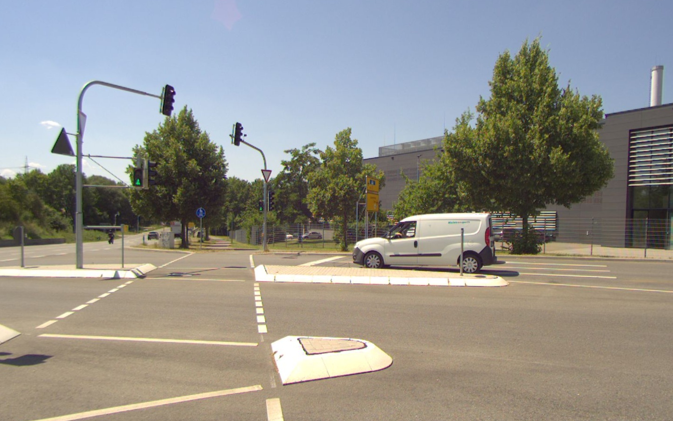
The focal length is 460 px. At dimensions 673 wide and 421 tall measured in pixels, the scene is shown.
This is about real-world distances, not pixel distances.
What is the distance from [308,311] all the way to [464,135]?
17532 millimetres

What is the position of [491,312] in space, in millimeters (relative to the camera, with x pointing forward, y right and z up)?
(7916, 2654, -1686)

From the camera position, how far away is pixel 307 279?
11.9 meters

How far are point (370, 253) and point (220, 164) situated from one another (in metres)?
28.3

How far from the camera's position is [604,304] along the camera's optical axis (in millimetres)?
8854

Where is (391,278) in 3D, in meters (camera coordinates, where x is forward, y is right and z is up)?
(11.91, 1.42, -1.70)

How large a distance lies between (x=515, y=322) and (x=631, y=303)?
3326 millimetres

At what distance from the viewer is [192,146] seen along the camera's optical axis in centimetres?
3825

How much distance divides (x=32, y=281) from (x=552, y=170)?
759 inches

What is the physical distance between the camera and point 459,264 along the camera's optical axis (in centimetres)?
1430

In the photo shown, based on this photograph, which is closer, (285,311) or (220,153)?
(285,311)

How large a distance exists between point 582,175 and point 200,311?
64.9 feet

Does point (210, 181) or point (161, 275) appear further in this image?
point (210, 181)

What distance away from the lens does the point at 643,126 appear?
40435 mm

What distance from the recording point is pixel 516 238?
75.6ft

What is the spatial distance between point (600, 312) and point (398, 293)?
3.71 meters

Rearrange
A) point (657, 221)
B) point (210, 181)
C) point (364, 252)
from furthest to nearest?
point (657, 221) > point (210, 181) > point (364, 252)

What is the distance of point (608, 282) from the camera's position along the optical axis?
1192 centimetres

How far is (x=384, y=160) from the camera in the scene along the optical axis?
72924 millimetres

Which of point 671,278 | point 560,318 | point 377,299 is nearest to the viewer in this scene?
point 560,318

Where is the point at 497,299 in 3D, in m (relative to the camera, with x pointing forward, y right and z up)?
(9.15, 3.18, -1.70)

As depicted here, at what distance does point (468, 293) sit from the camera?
9.94 metres
